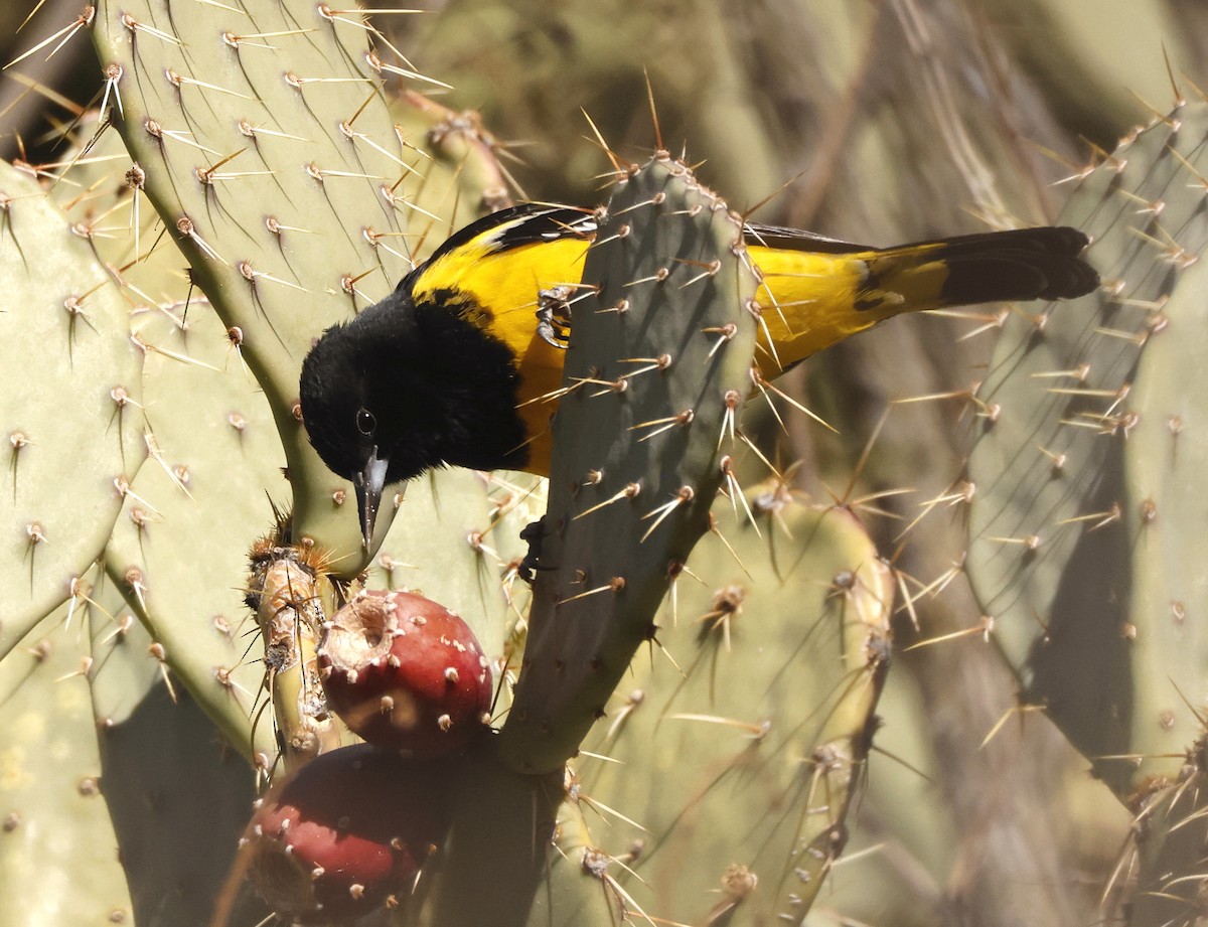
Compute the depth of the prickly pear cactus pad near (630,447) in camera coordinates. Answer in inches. It's 17.0 inches away.
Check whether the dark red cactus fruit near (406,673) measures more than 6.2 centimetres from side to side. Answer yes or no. no
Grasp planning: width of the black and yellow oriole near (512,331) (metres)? About 0.069 metres, judging by the image.
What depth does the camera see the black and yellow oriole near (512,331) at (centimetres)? Roughly 56.0 centimetres from the viewpoint.
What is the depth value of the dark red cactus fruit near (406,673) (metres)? It's 0.440 metres away.
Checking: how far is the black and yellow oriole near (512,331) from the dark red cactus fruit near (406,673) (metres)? Approximately 0.145 metres.
